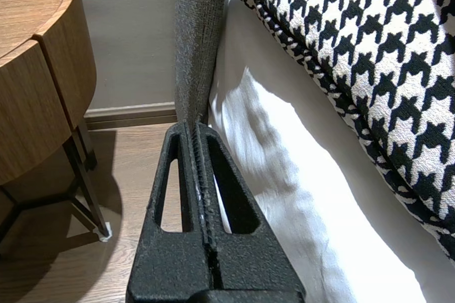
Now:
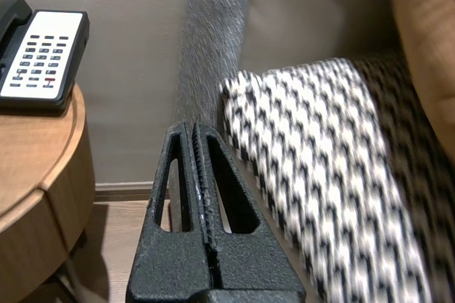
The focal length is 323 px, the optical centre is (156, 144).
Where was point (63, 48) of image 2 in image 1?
out of view
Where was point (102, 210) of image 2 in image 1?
[109, 136]
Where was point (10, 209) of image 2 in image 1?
[5, 55]
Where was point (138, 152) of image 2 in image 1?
[142, 69]
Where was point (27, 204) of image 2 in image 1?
[22, 49]
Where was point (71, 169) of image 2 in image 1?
[66, 28]
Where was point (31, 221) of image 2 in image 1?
[27, 69]
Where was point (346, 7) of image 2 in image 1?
out of view
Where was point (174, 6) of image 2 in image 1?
out of view
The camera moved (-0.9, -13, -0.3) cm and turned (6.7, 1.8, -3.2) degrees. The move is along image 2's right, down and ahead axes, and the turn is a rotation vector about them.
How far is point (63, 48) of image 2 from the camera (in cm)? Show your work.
Match in image 1: out of view, so can't triangulate
Estimated depth ≈ 48.4 cm
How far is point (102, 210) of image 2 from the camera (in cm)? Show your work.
Match in image 1: (109, 136)
Lens distortion: small
With the camera's turn undone = (109, 136) rotated by (-6.7, -1.8, 3.2) degrees = (98, 171)
Disparity in y = 171 - 210 = -39 px
Pixels from centre = 171 - 144 = 27 px
Depth = (focal length * move down - pixels from centre * move ahead) / disparity = (323 * (-13) - 27 * (-0.3)) / (-39) = (-4199 - (-8.1)) / (-39) = -4190.9 / (-39) = 107.5 cm
